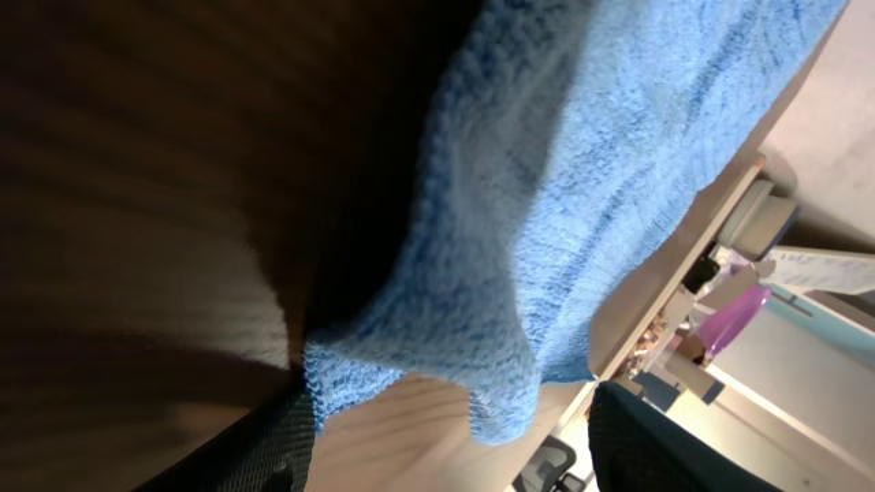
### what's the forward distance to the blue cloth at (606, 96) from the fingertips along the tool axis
5.6 centimetres.

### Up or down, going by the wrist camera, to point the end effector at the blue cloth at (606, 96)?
Up.

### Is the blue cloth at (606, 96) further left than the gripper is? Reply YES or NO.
NO.

